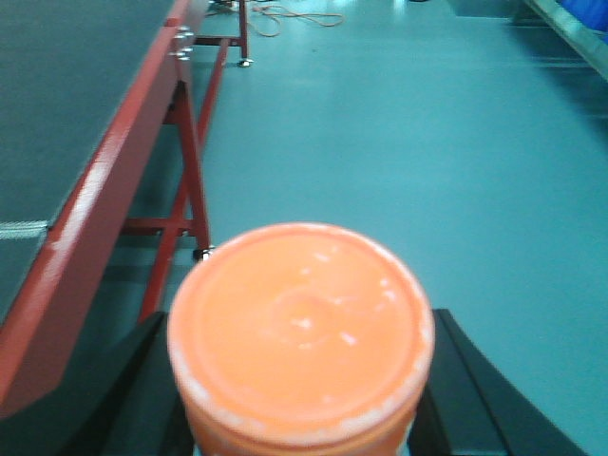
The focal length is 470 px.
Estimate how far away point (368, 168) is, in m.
1.865
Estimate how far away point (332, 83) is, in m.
2.334
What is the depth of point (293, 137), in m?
2.000
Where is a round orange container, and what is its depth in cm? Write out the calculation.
Location: (299, 324)
Edge pixels: (167, 339), (433, 339)
Size in the image = 433 - 167 = 266 px
Real size ≈ 5.2 cm
Distance from the camera = focal length * real size / size in the image = 470 * 5.2 / 266 = 9.2 cm
